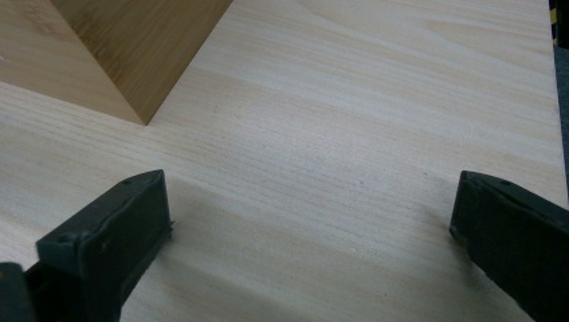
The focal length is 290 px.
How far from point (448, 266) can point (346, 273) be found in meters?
0.033

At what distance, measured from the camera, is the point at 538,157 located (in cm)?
11.1

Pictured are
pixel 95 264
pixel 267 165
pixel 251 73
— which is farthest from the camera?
pixel 251 73

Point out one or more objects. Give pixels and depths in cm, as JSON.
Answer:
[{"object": "tea box", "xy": [128, 61], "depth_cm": 9.8}]

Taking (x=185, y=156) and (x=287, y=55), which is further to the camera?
(x=287, y=55)

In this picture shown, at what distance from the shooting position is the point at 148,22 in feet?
0.332

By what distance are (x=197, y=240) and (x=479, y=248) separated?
83mm

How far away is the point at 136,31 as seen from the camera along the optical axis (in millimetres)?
97

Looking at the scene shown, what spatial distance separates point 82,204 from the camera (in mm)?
103

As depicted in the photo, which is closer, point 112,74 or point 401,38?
point 112,74

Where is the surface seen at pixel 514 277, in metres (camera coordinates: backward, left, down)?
(-0.067, -0.053, 0.027)

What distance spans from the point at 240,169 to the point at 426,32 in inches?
4.44

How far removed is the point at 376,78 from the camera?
0.128 meters

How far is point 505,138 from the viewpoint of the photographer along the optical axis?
11.5 cm

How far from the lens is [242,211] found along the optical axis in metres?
0.101

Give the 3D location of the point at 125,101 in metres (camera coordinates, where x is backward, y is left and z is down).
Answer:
(-0.103, 0.056, -0.021)

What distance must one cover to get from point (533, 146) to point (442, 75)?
45 mm

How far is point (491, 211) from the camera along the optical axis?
71 millimetres
